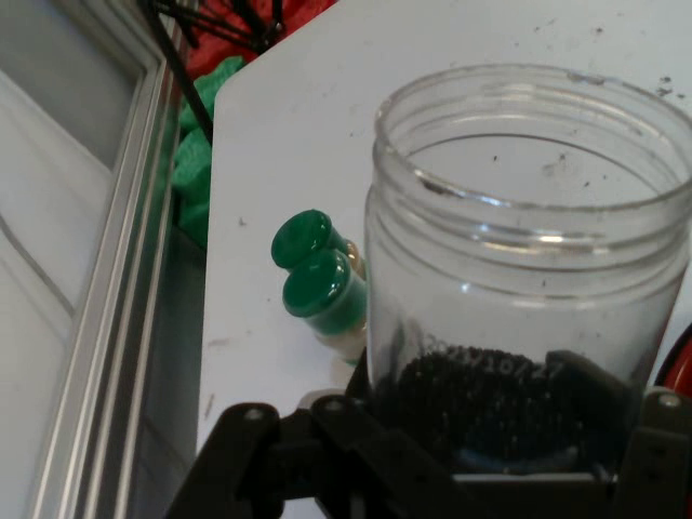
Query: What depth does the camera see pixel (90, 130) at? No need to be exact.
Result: Its depth is about 88 centimeters.
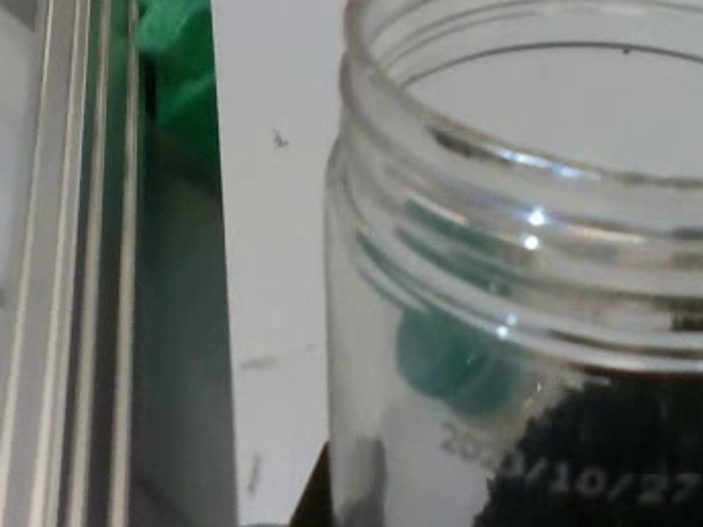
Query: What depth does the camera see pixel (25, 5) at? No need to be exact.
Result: Its depth is about 92 centimeters.
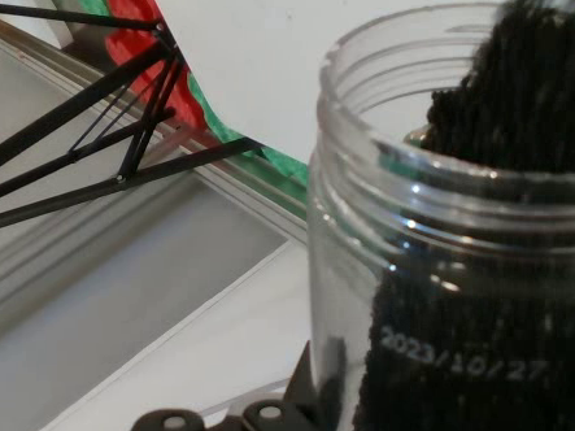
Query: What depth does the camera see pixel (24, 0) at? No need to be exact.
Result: Its depth is about 125 centimeters.
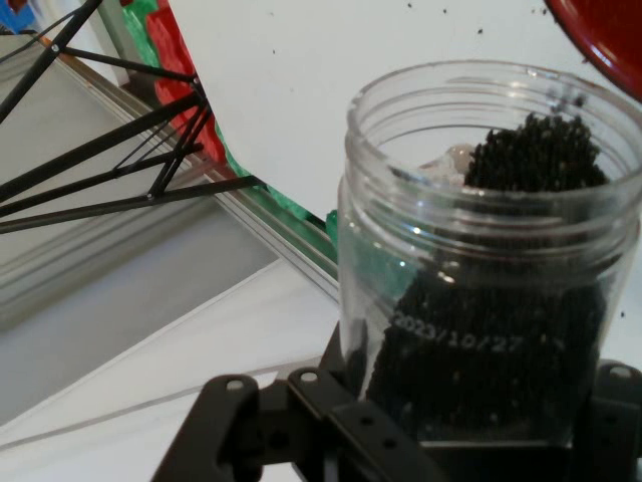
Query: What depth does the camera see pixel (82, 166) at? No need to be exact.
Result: Its depth is about 131 centimeters.
